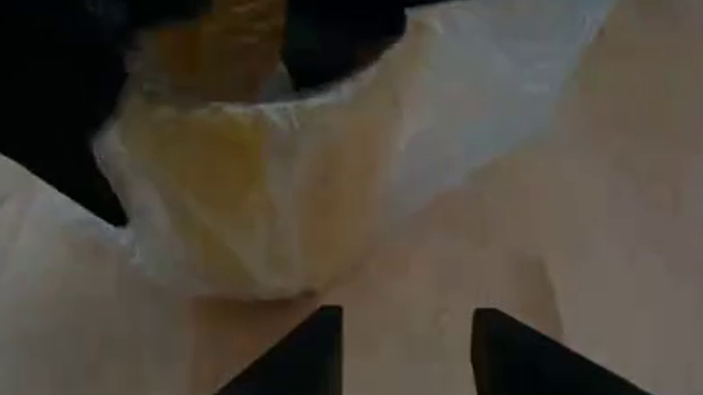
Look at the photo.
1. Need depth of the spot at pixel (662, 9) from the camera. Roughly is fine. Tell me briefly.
Close to 32 cm.
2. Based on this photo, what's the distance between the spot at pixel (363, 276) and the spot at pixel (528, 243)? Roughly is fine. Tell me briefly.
Somewhere around 7 cm.
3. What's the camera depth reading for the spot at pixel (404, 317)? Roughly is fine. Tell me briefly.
Roughly 21 cm from the viewpoint.
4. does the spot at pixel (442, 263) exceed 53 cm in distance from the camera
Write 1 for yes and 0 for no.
0
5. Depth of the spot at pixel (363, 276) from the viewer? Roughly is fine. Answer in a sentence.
Its depth is about 22 cm.
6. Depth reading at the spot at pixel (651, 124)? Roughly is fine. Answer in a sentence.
Its depth is about 27 cm.
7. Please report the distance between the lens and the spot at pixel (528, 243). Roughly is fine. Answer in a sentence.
I'd estimate 23 cm.
